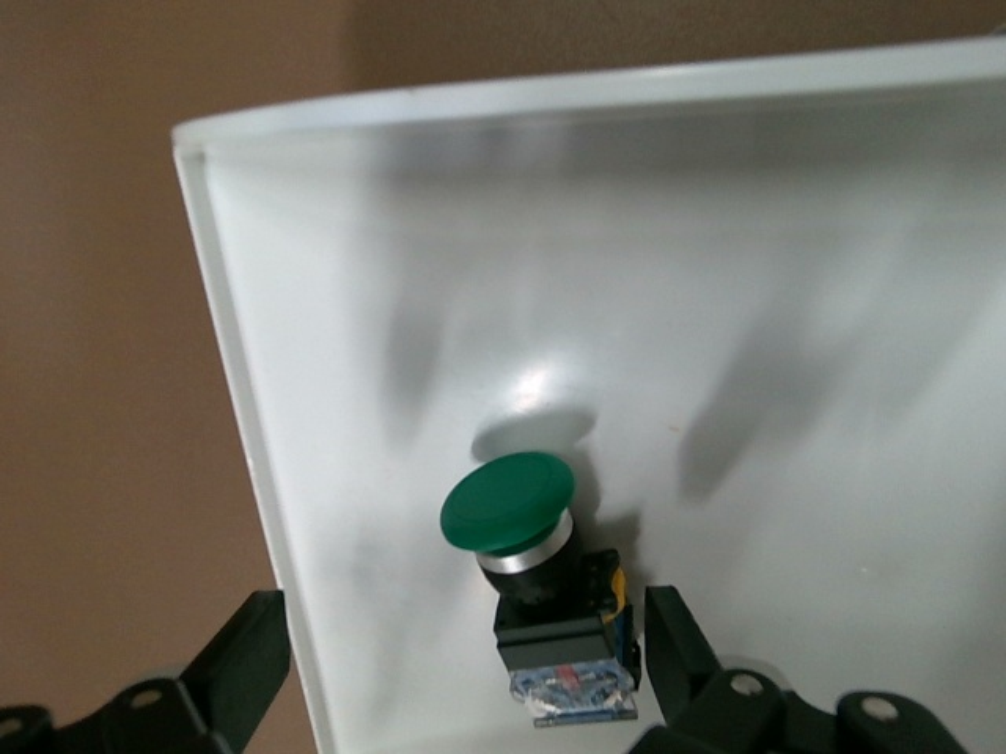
distance from camera to the round green cap?
Options: 16.8 centimeters | 62.4 centimeters | 32.4 centimeters
Answer: 16.8 centimeters
Would a ruler show the round green cap as wider than 8 centimeters?
Options: No | Yes
Answer: No
